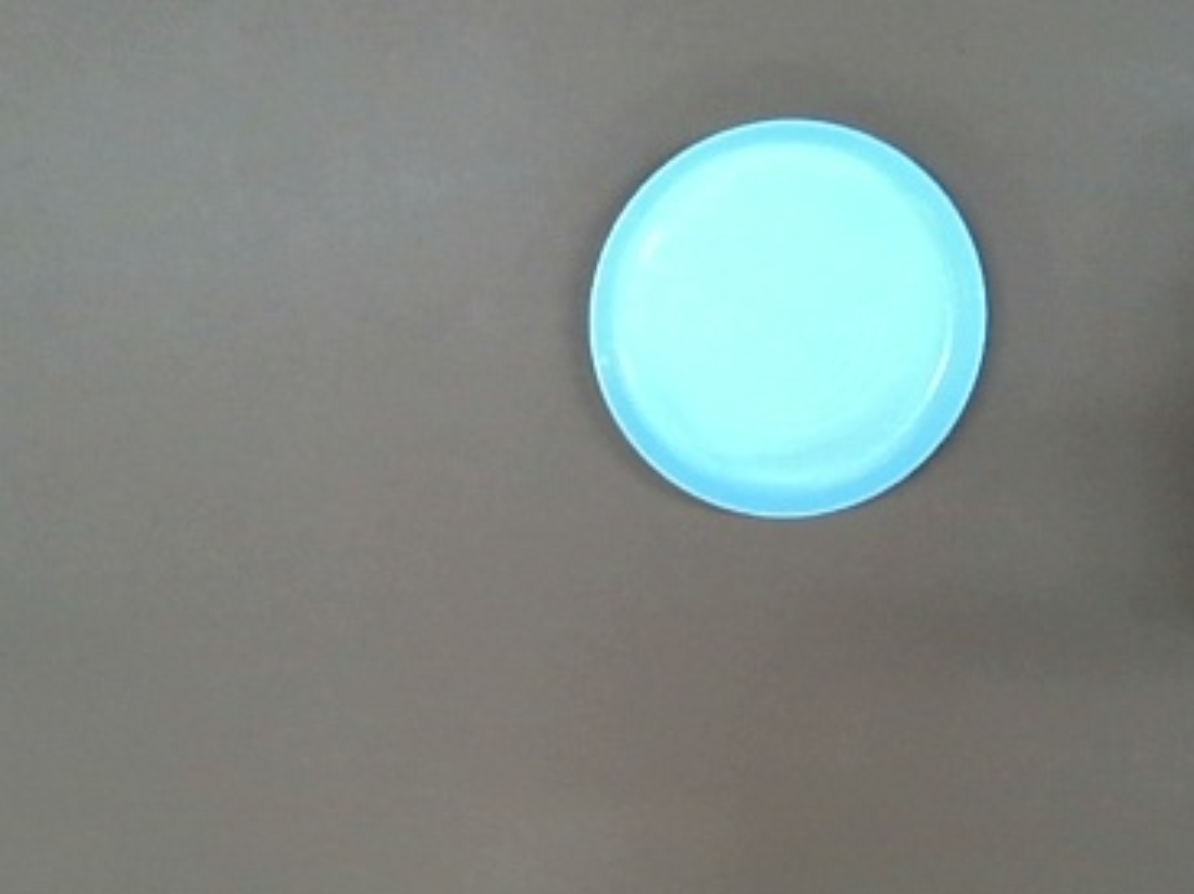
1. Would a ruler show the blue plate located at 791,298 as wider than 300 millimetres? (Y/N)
N
